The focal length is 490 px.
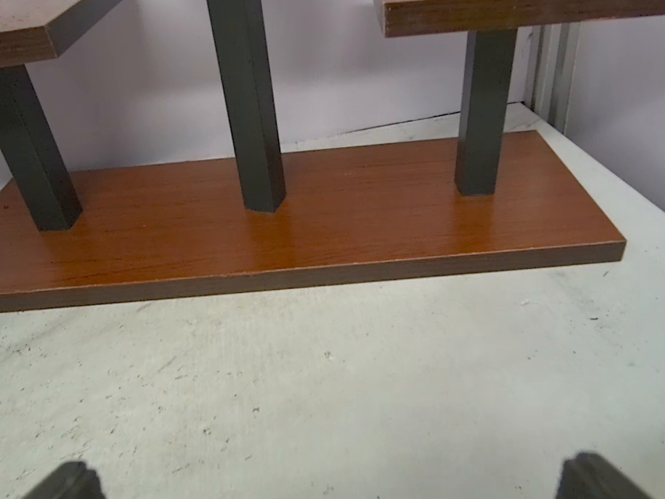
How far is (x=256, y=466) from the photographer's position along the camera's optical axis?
0.791 ft

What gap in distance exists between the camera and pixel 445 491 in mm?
226

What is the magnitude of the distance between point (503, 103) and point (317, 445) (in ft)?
0.762

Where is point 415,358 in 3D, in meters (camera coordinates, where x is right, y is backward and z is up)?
(0.047, -0.283, -0.056)

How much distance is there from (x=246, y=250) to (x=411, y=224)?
0.388ft

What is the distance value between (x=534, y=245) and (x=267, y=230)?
0.183 meters

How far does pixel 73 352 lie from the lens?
30.4 centimetres

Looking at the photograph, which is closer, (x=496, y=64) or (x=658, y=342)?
(x=658, y=342)

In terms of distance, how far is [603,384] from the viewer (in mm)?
261

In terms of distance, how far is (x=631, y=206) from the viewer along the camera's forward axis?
14.74 inches

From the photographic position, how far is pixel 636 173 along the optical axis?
1.318 ft

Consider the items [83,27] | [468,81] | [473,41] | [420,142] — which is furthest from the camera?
[420,142]

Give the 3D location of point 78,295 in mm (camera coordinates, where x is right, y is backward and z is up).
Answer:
(-170, -329, -27)

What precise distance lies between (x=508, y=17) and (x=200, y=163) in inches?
11.55

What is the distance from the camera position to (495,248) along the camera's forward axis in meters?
0.323

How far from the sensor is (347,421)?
0.841 ft

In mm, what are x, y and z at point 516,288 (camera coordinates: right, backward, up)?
(117, -317, -22)

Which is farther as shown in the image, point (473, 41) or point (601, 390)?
point (473, 41)

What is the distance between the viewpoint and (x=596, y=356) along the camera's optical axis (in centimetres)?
27.5

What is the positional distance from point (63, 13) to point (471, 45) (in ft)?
0.792

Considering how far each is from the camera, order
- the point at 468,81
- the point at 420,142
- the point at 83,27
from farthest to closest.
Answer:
the point at 420,142 > the point at 468,81 > the point at 83,27

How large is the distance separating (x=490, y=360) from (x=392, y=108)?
0.276 meters

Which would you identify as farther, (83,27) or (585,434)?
(83,27)
